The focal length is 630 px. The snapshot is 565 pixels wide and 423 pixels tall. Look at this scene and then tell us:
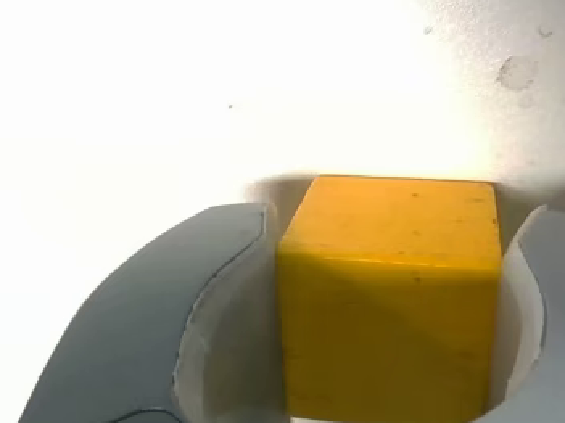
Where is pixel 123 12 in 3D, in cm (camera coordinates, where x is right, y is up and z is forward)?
(-3.6, 4.5, 14.8)

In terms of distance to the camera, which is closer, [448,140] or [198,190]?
[448,140]

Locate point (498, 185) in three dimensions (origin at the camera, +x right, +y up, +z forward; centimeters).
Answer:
(4.8, 0.6, 14.1)

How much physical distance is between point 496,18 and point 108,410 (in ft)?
0.342

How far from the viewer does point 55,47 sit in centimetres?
15.5

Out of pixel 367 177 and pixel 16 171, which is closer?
pixel 367 177

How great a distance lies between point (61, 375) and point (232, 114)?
86mm

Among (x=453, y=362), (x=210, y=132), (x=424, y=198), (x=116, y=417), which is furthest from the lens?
(x=210, y=132)

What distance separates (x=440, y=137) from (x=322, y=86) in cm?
2.8

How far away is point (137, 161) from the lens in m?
0.163

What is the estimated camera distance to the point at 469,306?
10.5cm

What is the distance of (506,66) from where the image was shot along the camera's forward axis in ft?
0.430

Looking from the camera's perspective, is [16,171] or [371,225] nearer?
[371,225]

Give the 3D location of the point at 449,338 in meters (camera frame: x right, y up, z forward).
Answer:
(0.029, -0.022, 0.108)

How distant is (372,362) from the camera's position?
4.49 inches

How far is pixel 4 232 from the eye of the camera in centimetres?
18.4

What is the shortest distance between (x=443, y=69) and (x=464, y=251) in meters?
0.045

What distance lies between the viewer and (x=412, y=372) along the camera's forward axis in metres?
0.113

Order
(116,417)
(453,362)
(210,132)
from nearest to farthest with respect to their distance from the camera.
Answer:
(116,417)
(453,362)
(210,132)

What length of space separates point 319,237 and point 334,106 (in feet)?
0.134

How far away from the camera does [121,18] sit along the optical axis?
14.8 cm

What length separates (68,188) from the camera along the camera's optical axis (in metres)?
0.171

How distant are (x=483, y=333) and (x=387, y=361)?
18mm
